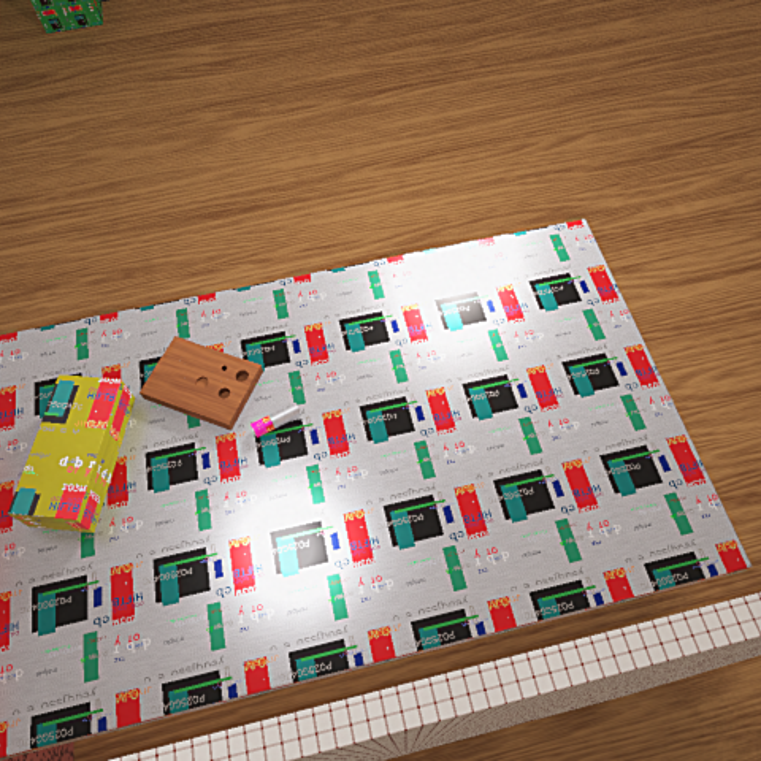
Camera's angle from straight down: 29 degrees
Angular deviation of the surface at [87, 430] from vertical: 90 degrees
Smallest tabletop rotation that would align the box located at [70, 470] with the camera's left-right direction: 84 degrees
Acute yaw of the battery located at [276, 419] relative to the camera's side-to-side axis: 29 degrees
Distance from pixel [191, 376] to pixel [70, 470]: 20.6 cm
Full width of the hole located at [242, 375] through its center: 1.9 cm
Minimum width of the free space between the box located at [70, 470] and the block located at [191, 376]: 1.2 cm
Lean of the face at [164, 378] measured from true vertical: 90 degrees
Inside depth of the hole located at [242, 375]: 1.4 cm
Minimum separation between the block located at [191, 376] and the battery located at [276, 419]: 2.6 cm
